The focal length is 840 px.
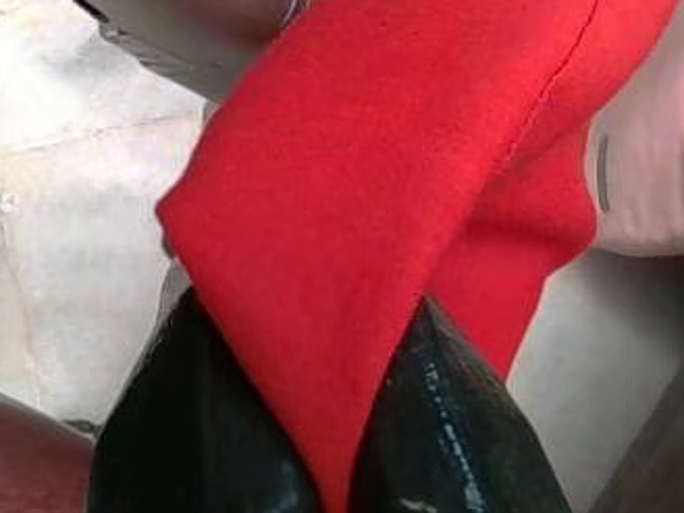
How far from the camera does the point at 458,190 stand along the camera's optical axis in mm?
74

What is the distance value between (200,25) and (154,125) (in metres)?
0.635

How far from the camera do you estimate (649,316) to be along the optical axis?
0.939 metres

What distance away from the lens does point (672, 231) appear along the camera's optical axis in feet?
2.613

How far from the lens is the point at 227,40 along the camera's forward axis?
329 mm

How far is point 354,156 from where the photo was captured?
0.071 meters

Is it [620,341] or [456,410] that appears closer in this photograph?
[456,410]

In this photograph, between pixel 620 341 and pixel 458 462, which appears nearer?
pixel 458 462

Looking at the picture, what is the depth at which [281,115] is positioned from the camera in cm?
7.5

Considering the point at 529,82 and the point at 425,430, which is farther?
the point at 529,82

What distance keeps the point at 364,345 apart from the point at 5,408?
0.221 metres

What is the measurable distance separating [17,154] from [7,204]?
0.061m

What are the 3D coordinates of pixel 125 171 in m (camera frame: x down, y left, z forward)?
(-0.094, 0.242, 0.909)

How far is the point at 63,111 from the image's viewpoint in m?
0.924

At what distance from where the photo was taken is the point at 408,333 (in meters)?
0.065

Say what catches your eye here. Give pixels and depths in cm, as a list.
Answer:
- red pillow [431, 138]: 7.4 cm

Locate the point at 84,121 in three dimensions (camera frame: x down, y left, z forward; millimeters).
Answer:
(-154, 296, 922)
